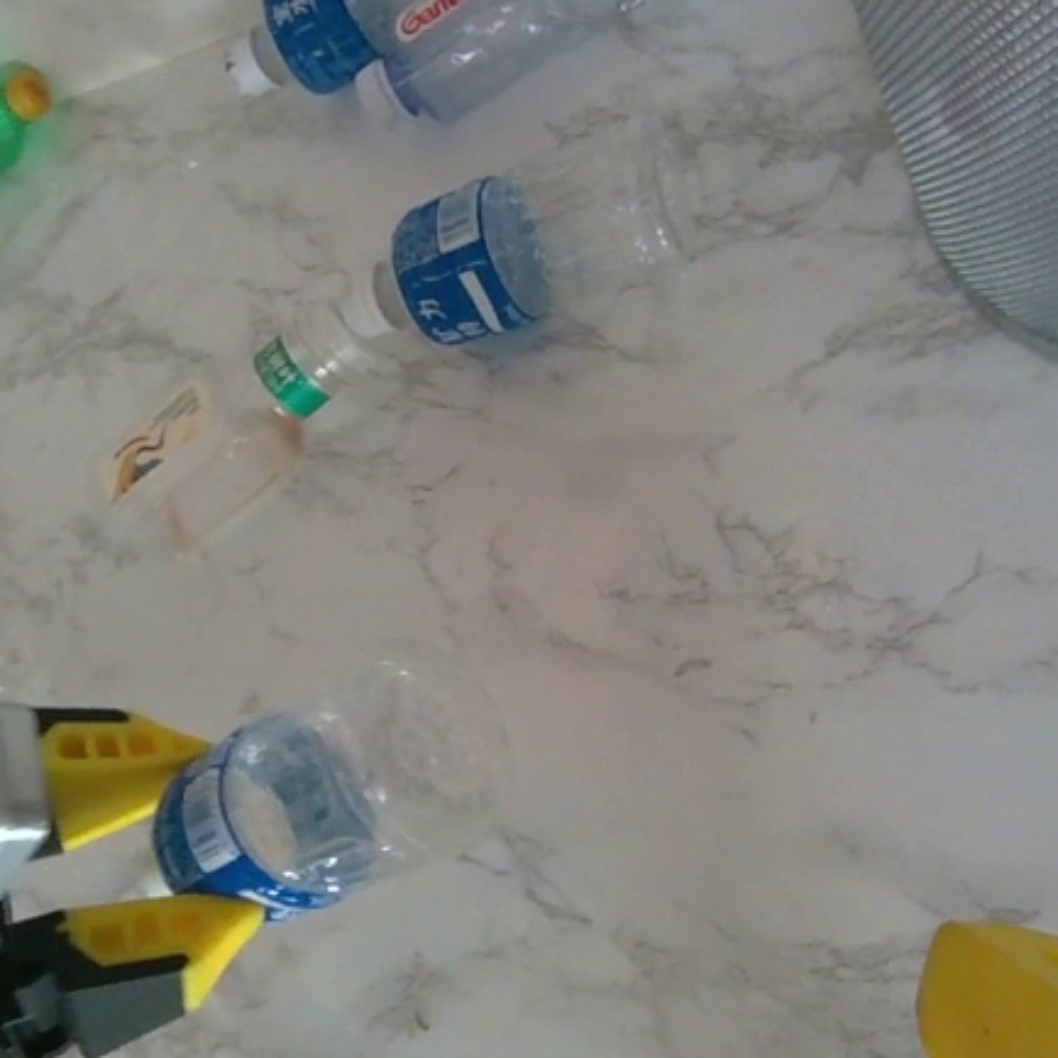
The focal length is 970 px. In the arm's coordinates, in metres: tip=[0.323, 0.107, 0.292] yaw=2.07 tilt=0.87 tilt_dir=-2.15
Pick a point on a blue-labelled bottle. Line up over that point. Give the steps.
Blue-labelled bottle: at (536, 243)
Spot straight below the gripper: (860, 922)
Offset right in the image ≈ -0.094 m
Offset up in the image ≈ 0.285 m
Image right, in the arm's axes = (cos(yaw), sin(yaw)) = (cos(2.07), sin(2.07)) = (-0.479, 0.878)
Image up, in the arm's axes = (-sin(yaw), cos(yaw)) = (-0.878, -0.479)
Move = offset right · image right + offset up · image up = -0.094 · (-0.479, 0.878) + 0.285 · (-0.878, -0.479) = (-0.205, -0.219) m
New position = tip + move = (0.323, 0.107) + (-0.205, -0.219) = (0.118, -0.112) m
Distance to move = √((-0.205)² + (-0.219)²) = 0.300 m
Lined up before the move (within 0.02 m)? 0.300 ≥ 0.02, so no
